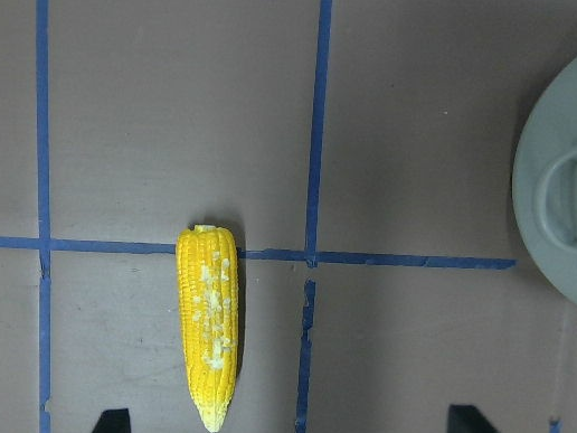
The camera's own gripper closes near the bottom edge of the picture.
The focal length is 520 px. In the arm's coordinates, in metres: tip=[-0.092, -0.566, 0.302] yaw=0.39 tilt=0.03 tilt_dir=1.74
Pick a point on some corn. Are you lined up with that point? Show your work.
Corn: pixel (207, 328)
Going straight down, the gripper lands at: (259, 268)
Offset right in the image: about -0.044 m
Offset up in the image: about -0.041 m
Image right, in the arm's axes = (cos(yaw), sin(yaw)) = (cos(0.39), sin(0.39)) = (0.925, 0.380)
Image up, in the arm's axes = (-sin(yaw), cos(yaw)) = (-0.380, 0.925)
Move = offset right * image right + offset up * image up = -0.044 * (0.925, 0.380) + (-0.041) * (-0.380, 0.925) = (-0.025, -0.055) m
New position = tip + move = (-0.092, -0.566) + (-0.025, -0.055) = (-0.117, -0.621) m
Length of the move = sqrt((-0.025)^2 + (-0.055)^2) = 0.060 m
Lined up (within 0.02 m)? 0.060 >= 0.02, so no
